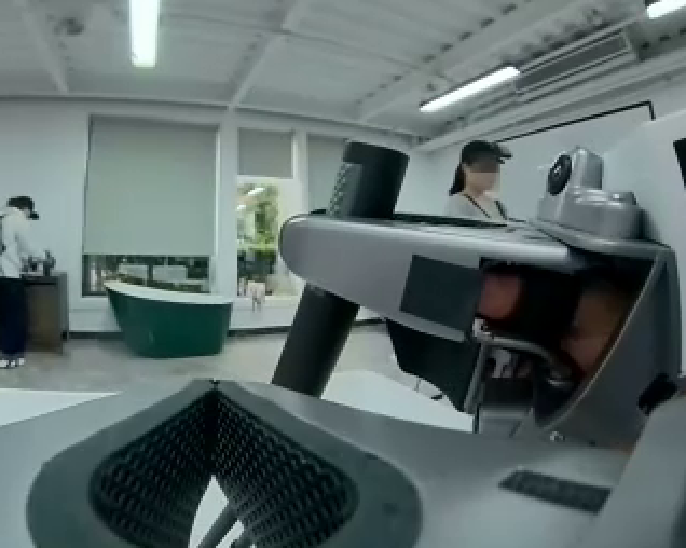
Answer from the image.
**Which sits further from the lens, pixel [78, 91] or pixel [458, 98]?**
pixel [458, 98]

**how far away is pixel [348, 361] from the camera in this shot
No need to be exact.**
approximately 3.4m

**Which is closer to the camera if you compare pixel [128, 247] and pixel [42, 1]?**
pixel [42, 1]

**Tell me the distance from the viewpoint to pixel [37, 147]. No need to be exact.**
approximately 2.3m

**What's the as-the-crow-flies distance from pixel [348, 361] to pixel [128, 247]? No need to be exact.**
approximately 2.7m

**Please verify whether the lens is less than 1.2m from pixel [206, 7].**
no

